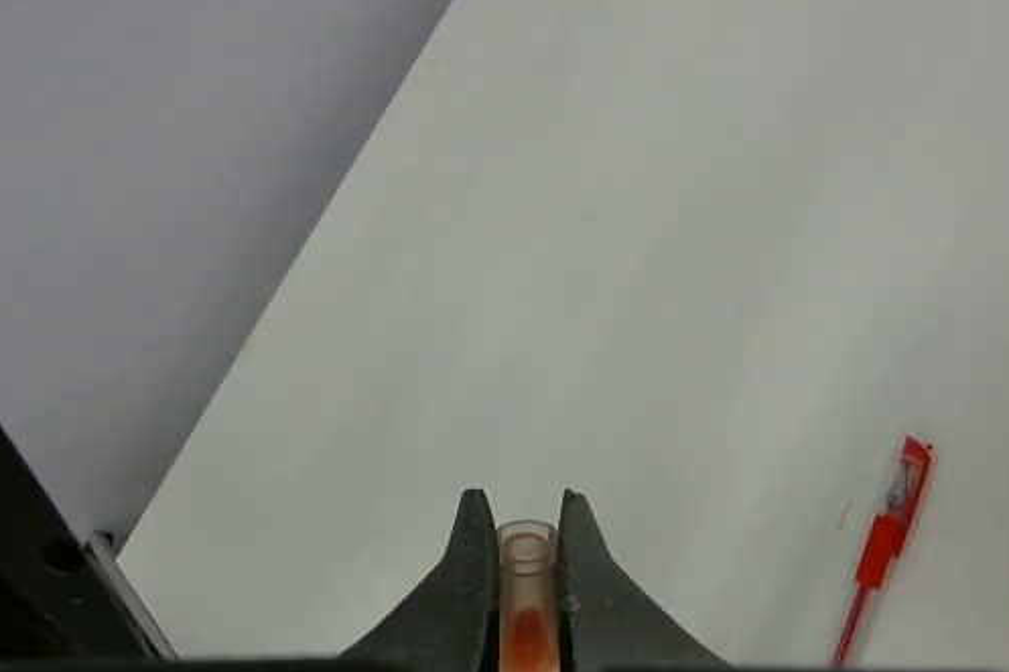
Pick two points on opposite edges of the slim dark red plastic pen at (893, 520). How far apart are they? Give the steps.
Real size: about 9.5 cm
Opposite edges: (848, 658), (920, 440)
Size in the image = sqrt((920 - 848)^2 + (658 - 440)^2) = 230 px
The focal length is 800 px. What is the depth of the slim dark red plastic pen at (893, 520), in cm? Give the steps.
Distance from the camera = focal length * real size / size in the image = 800 * 9.5 / 230 = 33.0 cm
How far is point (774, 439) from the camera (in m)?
0.38
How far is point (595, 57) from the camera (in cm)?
56.0
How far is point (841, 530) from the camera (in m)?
0.34
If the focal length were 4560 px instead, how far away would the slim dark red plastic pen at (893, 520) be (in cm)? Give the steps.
Distance from the camera = focal length * real size / size in the image = 4560 * 9.5 / 230 = 188.3 cm
